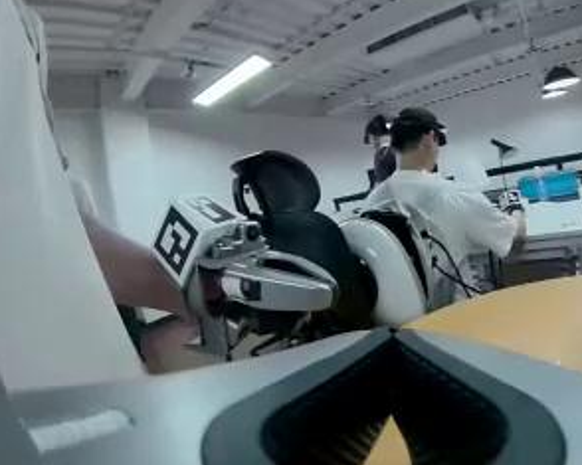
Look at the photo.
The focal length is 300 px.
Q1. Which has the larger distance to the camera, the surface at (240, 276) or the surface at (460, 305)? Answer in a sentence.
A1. In terms of distance to the camera, between the surface at (240, 276) and the surface at (460, 305) the larger belongs to the surface at (460, 305).

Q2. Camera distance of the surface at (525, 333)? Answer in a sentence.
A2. Relative to the camera, the surface at (525, 333) sits at a depth of 0.446 m.

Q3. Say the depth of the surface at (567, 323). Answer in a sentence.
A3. The depth of the surface at (567, 323) is 0.403 m.

